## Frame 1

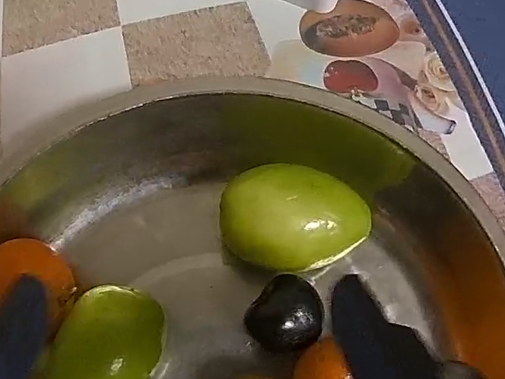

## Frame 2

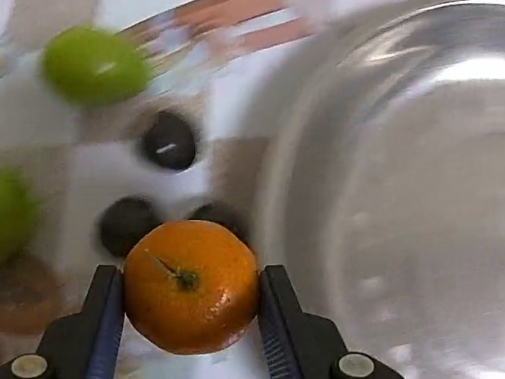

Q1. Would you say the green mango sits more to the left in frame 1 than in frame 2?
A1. No

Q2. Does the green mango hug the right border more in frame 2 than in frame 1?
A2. No

